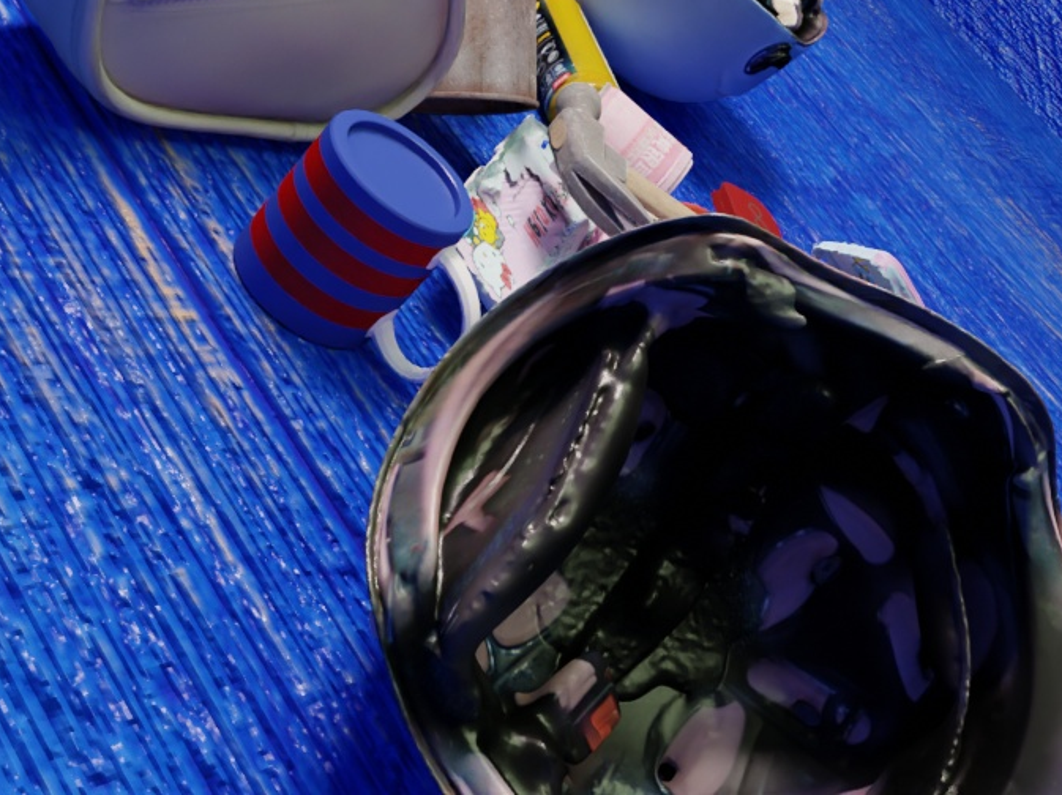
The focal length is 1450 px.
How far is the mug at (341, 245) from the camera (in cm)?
63.4
